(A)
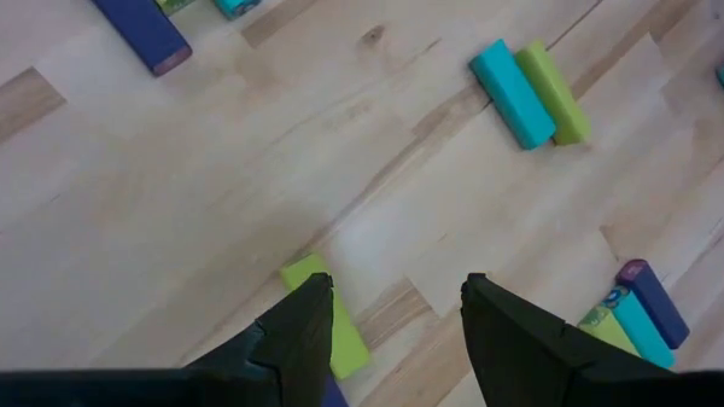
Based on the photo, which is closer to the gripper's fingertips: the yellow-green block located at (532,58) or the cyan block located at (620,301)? the yellow-green block
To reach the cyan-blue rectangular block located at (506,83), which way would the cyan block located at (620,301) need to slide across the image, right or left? left
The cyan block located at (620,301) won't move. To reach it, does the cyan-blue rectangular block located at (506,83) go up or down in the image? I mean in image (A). down
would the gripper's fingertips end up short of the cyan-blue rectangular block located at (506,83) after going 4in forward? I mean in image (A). yes
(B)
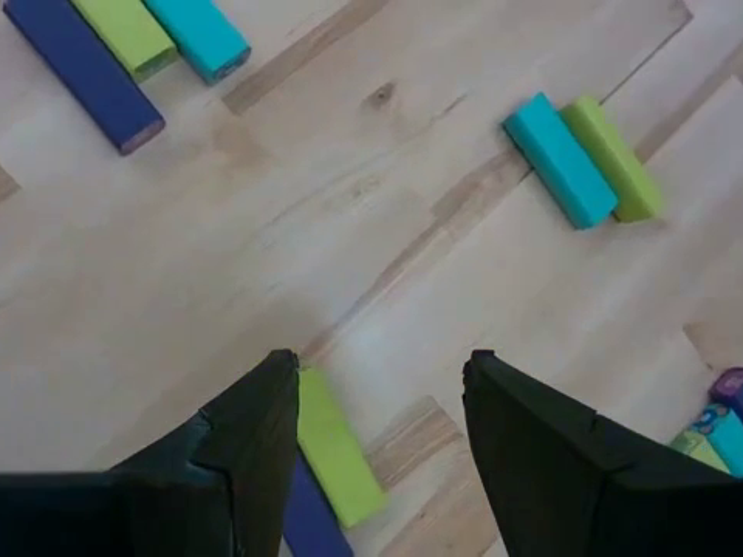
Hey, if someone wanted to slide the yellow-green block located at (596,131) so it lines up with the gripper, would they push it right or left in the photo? left
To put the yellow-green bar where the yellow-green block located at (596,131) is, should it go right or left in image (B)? right
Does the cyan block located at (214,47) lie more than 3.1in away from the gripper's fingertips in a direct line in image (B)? yes
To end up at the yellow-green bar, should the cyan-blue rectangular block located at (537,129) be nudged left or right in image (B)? left
